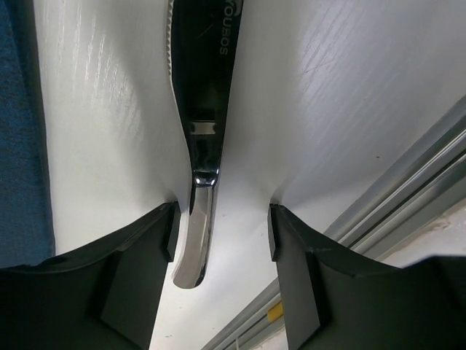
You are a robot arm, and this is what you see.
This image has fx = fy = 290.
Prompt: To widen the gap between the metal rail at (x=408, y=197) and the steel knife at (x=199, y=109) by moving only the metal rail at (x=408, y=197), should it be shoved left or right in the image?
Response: right

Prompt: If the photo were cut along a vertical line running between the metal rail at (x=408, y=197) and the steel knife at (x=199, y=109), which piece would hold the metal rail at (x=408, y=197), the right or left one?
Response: right

